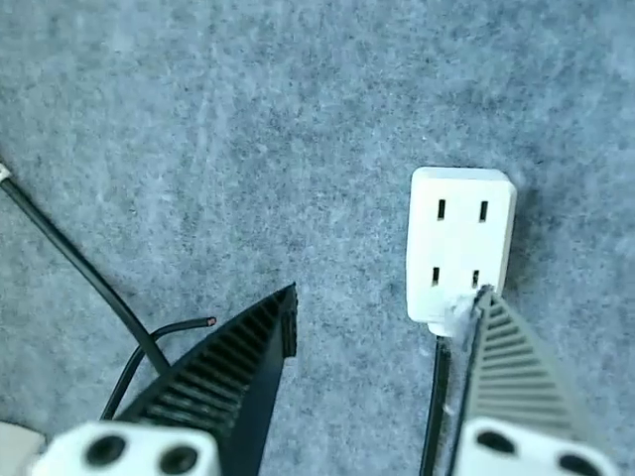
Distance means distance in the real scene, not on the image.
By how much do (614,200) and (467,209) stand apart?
0.165ft

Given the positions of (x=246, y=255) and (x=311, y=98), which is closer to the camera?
(x=311, y=98)

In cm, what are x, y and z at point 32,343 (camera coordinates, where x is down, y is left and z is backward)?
(4.9, 13.2, -20.9)

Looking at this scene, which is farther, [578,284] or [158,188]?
[158,188]

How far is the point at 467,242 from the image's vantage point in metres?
0.134

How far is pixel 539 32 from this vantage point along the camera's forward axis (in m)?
0.133

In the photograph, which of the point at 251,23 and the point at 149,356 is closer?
the point at 251,23

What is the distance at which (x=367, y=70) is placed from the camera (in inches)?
5.73

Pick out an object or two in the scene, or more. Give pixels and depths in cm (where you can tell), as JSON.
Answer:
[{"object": "black cord", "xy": [436, 397]}, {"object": "white two-socket outlet block", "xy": [461, 242], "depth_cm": 13.4}]

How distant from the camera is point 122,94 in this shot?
0.166m

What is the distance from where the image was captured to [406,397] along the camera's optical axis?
0.177 meters

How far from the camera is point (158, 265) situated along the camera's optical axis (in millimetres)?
182

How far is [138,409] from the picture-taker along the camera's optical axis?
82mm

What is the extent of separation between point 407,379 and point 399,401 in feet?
0.035

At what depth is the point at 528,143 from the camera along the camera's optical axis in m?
0.142

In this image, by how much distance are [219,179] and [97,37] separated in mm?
66

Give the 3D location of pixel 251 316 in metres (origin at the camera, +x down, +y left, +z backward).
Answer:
(0.020, 0.016, -0.113)

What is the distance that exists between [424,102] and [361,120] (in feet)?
0.068
